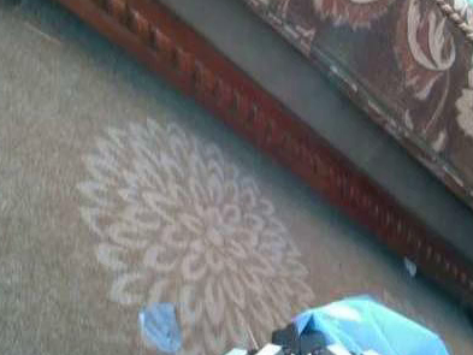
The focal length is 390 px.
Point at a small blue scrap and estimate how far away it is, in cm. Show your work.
Pixel: (158, 320)
Opposite edges: (142, 333), (177, 324)
Size in the image = sqrt((177 - 142)^2 + (333 - 324)^2) = 36 px
True size ≈ 4.7 cm
Depth = focal length * true size / size in the image = 390 * 4.7 / 36 = 50.9 cm
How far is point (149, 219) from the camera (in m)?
0.588
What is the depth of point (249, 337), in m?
0.592
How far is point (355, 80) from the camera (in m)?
0.649
